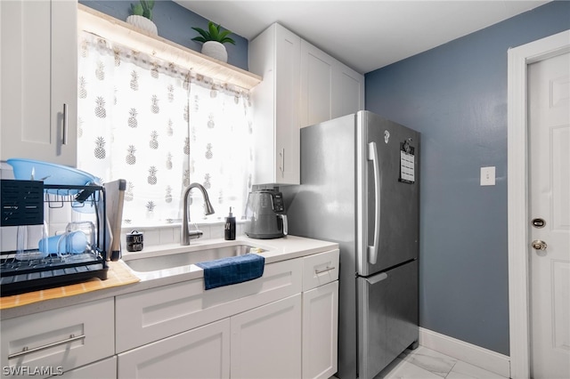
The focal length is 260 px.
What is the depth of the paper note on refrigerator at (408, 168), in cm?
199.6
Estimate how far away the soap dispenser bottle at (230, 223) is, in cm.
178.5
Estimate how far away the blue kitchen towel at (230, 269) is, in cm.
115.1
